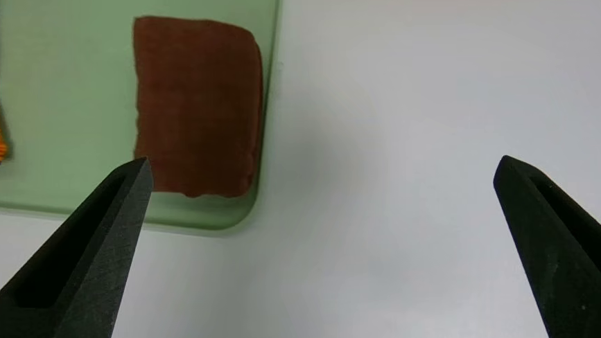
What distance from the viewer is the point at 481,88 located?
1.122ft

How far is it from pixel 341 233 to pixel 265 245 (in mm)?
58

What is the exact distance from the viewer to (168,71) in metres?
0.300

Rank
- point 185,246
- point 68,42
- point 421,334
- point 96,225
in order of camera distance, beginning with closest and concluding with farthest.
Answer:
point 96,225
point 421,334
point 185,246
point 68,42

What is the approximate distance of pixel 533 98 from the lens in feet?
1.104

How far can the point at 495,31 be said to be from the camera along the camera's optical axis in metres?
0.349

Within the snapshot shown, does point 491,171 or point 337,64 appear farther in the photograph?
point 337,64

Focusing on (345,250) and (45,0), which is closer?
(345,250)

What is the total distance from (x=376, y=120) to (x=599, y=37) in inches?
6.79

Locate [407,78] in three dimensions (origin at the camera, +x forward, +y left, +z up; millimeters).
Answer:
(349, -81, 68)

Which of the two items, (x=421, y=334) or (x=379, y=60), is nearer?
(x=421, y=334)

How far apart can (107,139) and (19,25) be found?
13.8 cm

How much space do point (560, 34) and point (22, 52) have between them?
436 millimetres

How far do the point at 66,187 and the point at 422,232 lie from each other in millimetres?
284

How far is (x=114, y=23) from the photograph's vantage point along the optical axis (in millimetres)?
381

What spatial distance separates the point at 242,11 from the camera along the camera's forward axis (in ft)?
1.216

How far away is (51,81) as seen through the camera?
0.377m

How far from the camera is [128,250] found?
99mm

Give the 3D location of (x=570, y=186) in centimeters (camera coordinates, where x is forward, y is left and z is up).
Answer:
(32.2, -19.0, -1.3)

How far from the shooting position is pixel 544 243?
96 millimetres

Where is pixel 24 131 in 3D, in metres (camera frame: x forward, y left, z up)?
(0.372, 0.234, 0.032)

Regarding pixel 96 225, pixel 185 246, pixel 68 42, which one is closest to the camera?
pixel 96 225

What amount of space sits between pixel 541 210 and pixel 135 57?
0.283m
